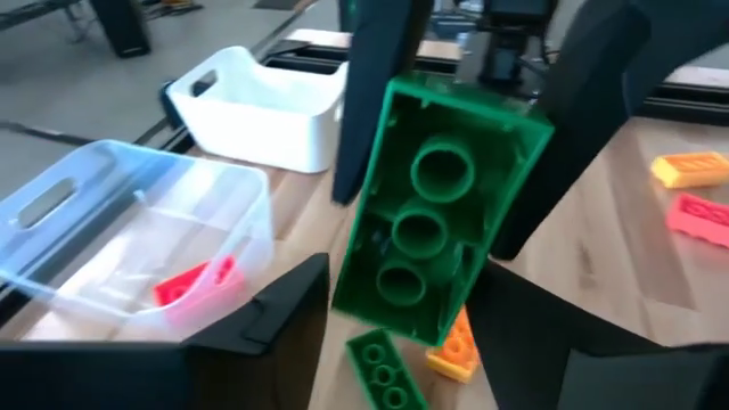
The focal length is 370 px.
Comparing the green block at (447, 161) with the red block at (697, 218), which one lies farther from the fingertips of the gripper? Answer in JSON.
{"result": "red block"}

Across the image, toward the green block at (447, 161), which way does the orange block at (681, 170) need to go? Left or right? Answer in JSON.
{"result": "left"}

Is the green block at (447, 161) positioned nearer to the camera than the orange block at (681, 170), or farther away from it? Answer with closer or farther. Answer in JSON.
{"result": "closer"}

